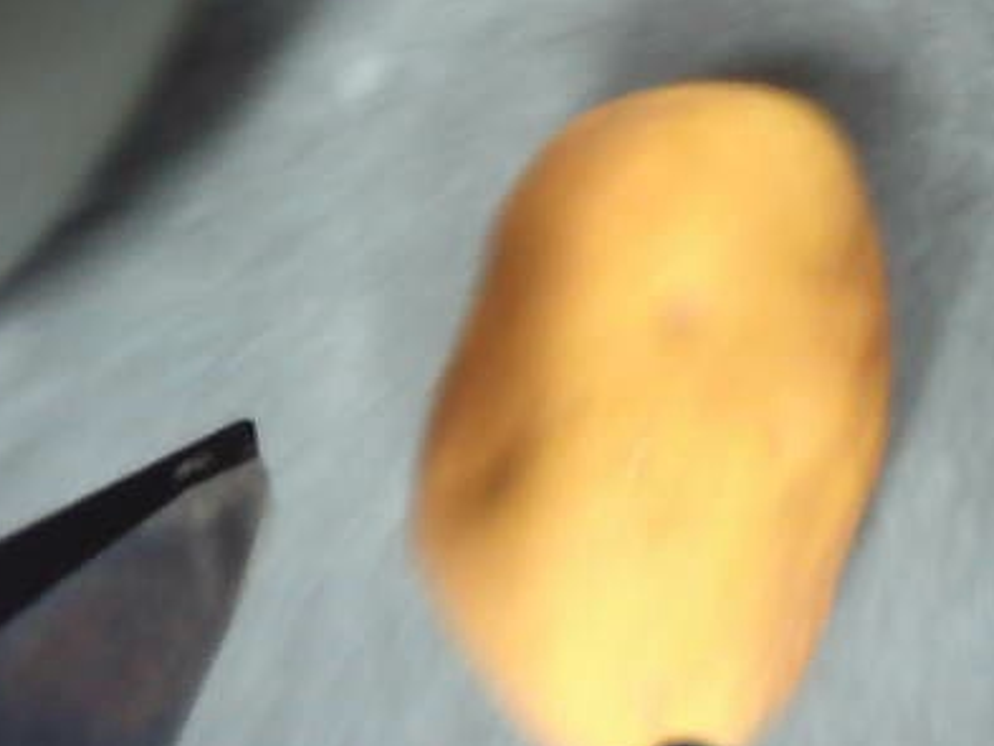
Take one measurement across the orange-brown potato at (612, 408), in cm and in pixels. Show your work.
True span ≈ 5.7 cm
Opposite edges: (455, 353), (867, 499)
Span in pixels = √((867 − 455)² + (499 − 353)²) = 437 px
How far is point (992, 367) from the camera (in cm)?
18.6
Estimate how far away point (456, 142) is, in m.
0.20
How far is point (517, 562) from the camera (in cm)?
13.5
